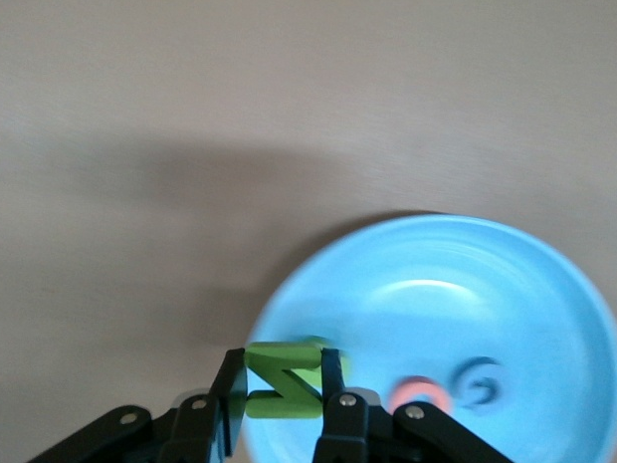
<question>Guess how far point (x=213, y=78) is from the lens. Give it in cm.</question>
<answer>Its depth is about 20.3cm.</answer>
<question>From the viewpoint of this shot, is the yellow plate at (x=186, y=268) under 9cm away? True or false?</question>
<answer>I can't spot any yellow plate.</answer>
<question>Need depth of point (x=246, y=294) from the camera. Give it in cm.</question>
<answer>I'd estimate 21.8cm.</answer>
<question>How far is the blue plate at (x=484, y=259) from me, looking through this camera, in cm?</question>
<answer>It's about 20.4cm away.</answer>
